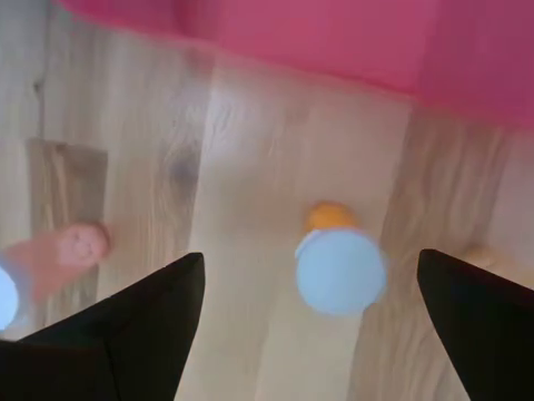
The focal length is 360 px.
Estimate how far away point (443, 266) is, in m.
0.091
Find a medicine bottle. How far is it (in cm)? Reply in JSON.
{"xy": [339, 272], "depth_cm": 10.5}
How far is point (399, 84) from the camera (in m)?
0.150
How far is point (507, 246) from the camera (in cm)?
16.2
